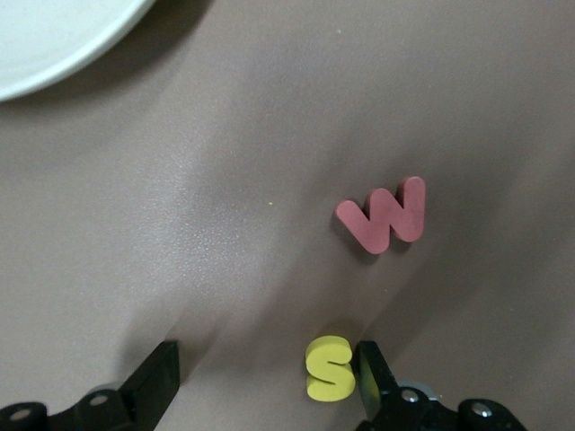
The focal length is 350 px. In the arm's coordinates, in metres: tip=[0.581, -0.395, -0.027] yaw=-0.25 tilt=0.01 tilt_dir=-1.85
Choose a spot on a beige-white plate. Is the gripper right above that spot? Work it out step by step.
Beige-white plate: at (54, 37)
Going straight down, the gripper lands at: (268, 351)
Error right in the image ≈ -0.071 m
Error up in the image ≈ 0.131 m
Image right, in the arm's axes = (cos(yaw), sin(yaw)) = (cos(-0.25), sin(-0.25)) = (0.969, -0.247)
Image up, in the arm's axes = (-sin(yaw), cos(yaw)) = (0.247, 0.969)
Move = error right * image right + error up * image up = -0.071 * (0.969, -0.247) + 0.131 * (0.247, 0.969) = (-0.036, 0.144) m
New position = tip + move = (0.581, -0.395) + (-0.036, 0.144) = (0.545, -0.251) m
Distance to move = sqrt((-0.036)^2 + 0.144^2) = 0.148 m
Lined up (within 0.02 m)? 0.148 >= 0.02, so no
